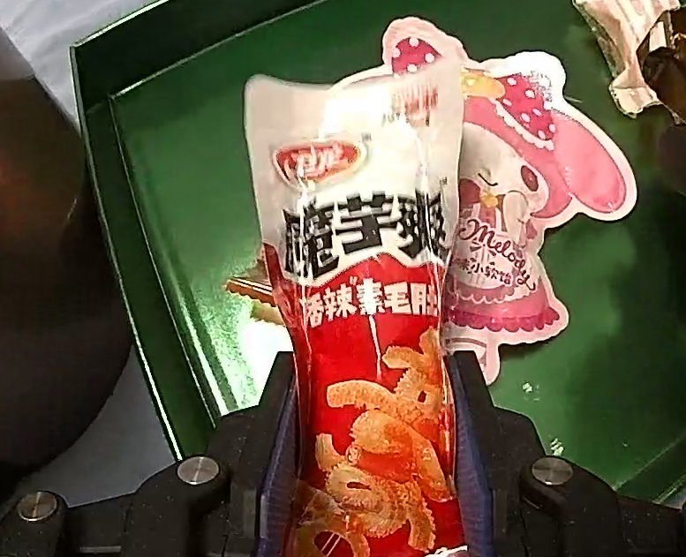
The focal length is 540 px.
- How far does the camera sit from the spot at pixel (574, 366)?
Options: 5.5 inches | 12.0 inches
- 5.5 inches
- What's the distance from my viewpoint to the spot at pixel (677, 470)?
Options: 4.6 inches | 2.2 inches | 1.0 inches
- 4.6 inches
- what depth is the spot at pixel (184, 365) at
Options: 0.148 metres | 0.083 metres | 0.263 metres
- 0.148 metres
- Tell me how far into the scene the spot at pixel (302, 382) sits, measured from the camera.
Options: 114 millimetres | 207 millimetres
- 114 millimetres
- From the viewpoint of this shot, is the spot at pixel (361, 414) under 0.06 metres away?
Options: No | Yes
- No
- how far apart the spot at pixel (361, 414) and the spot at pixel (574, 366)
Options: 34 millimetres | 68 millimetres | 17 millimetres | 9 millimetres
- 68 millimetres
